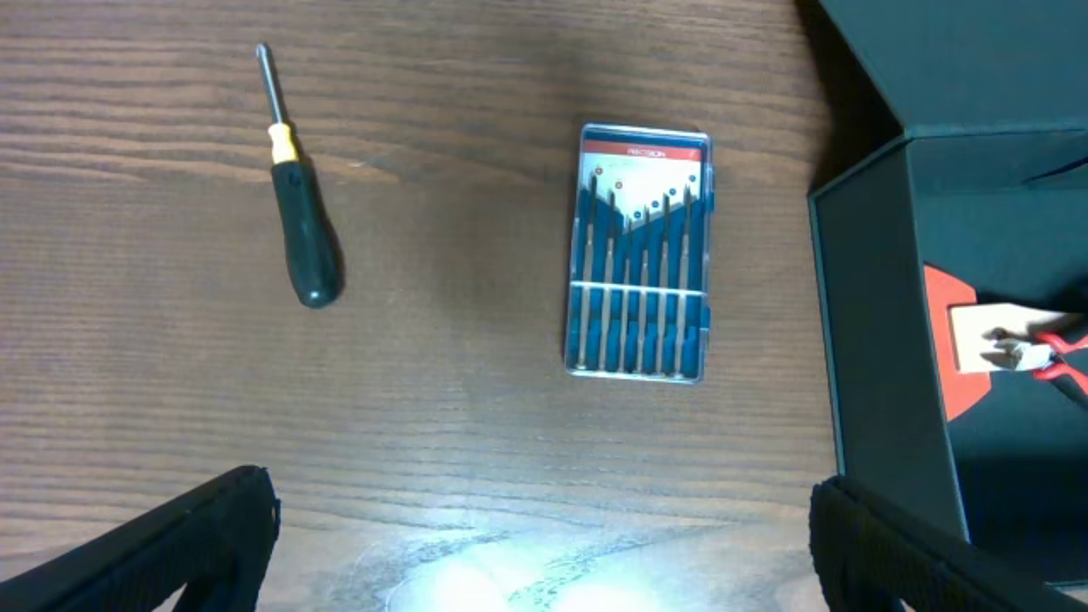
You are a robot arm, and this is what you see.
> I'm curious how wide the case at (641, 254) is.
Options: 108 mm | 32 mm | 72 mm | 48 mm
72 mm
> How long is the case at (641, 254) in reality?
Options: 135 mm | 237 mm
135 mm
> At what distance from the camera does the case at (641, 254) appear?
Options: 289 mm | 181 mm
289 mm
> Tell me the distance between the camera and the small black-handled screwdriver at (298, 189).
Options: 1890 mm | 997 mm | 526 mm | 278 mm
278 mm
